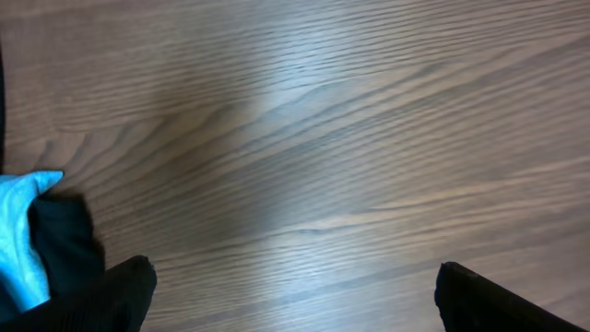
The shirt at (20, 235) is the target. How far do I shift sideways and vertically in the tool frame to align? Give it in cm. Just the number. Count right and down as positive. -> [-21.0, 7.4]
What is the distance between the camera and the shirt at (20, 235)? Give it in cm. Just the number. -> 22.6
